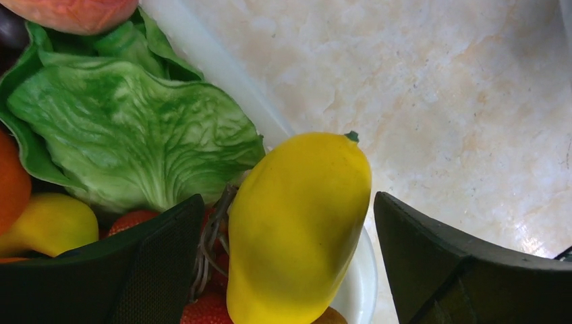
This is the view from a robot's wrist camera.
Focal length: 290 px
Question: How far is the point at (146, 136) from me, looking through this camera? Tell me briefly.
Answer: 14.5 cm from the camera.

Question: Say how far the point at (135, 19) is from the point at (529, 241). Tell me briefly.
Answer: About 43.6 cm apart.

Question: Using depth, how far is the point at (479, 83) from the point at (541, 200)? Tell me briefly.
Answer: Estimated: 15.4 cm.

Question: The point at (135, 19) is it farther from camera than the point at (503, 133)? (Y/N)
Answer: N

